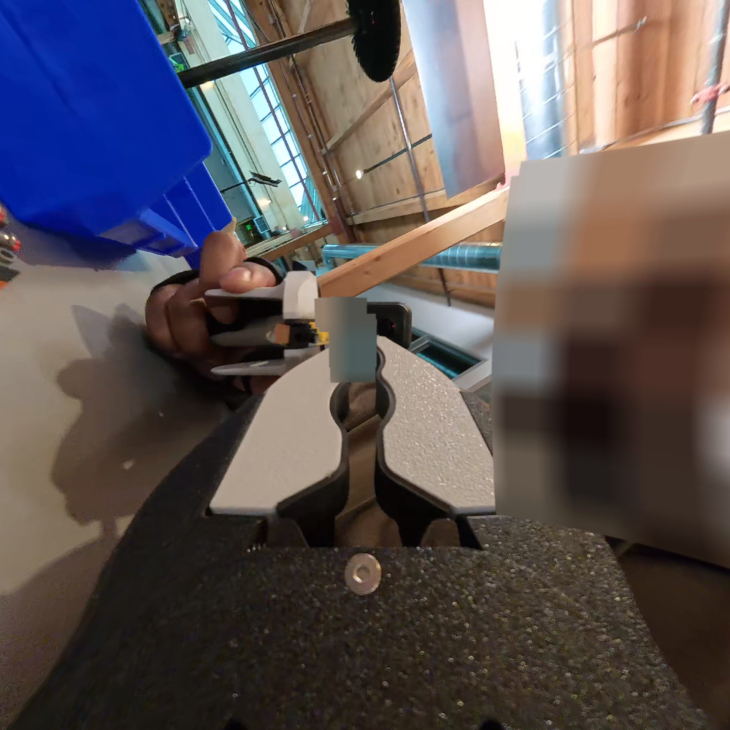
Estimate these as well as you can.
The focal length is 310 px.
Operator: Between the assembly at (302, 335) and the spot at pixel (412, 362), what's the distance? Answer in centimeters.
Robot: about 5.2 centimeters
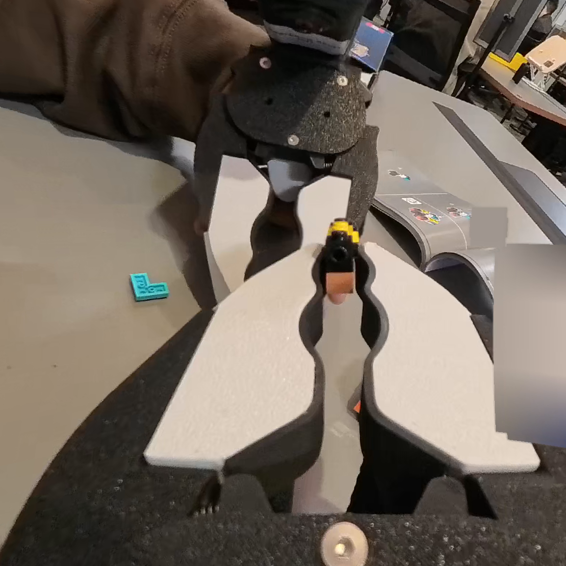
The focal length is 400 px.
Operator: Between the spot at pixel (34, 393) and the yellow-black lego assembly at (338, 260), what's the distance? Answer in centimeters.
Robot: about 14.1 centimeters
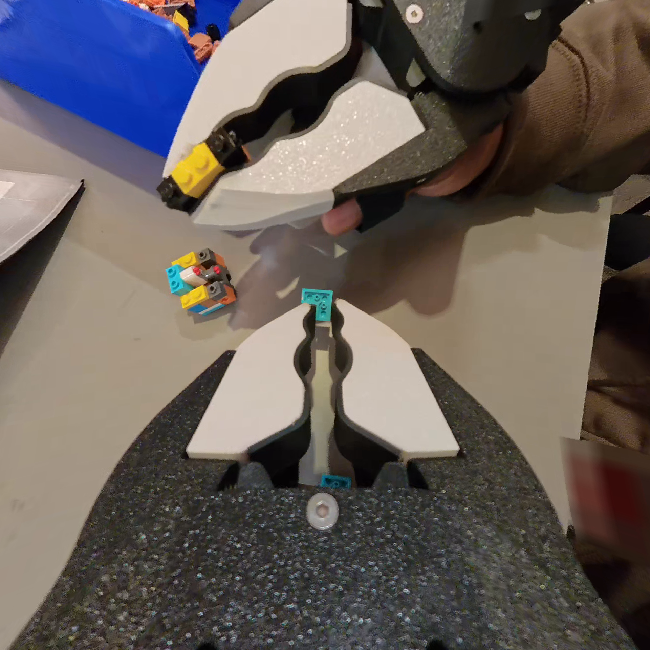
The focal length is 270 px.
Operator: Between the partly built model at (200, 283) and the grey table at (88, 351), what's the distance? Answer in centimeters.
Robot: about 8.2 centimeters
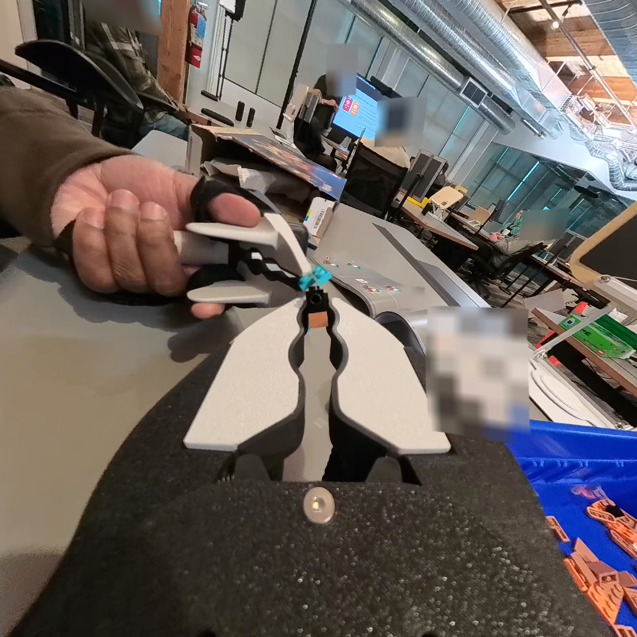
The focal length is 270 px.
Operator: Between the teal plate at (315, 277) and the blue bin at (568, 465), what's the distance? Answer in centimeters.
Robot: about 19.1 centimeters
